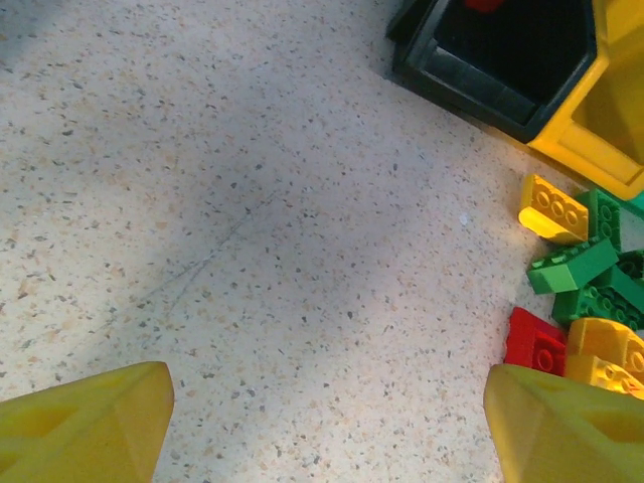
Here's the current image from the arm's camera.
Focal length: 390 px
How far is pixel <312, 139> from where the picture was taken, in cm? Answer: 23.9 centimetres
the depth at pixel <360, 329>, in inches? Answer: 8.7 inches
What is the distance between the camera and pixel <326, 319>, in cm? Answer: 21.3 centimetres
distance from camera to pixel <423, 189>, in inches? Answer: 10.6 inches
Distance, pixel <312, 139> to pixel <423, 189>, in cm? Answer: 8.5 centimetres
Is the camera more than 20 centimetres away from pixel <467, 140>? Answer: yep
